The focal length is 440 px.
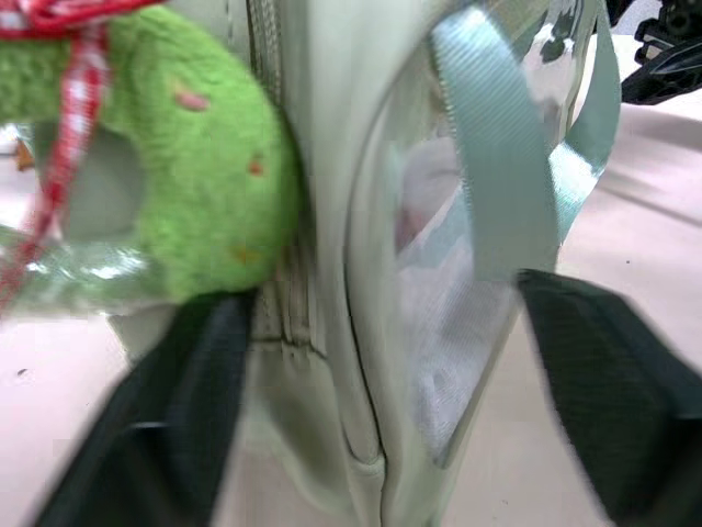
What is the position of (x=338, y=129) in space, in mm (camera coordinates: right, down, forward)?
(-2, -24, 76)

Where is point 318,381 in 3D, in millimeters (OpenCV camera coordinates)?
(-8, 27, 101)

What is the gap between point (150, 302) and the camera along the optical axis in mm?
83

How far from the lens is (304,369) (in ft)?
0.336

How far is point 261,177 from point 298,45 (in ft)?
0.076

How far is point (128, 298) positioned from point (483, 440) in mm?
134

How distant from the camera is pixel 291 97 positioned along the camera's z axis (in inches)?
3.02

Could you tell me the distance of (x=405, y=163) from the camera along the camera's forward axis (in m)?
0.094

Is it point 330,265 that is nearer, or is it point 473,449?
point 330,265

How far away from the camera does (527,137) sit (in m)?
0.101

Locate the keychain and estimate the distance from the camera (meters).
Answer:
(210, 187), 0.073 meters

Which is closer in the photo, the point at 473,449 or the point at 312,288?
the point at 312,288

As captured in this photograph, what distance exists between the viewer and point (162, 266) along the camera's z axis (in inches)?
3.08

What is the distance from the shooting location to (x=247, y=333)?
0.283 feet

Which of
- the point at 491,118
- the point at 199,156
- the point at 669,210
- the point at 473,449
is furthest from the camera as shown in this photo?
the point at 669,210

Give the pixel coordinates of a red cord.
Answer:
[77, 98]

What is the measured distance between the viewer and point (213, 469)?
0.237 feet

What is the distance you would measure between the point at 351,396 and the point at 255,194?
4.9 centimetres
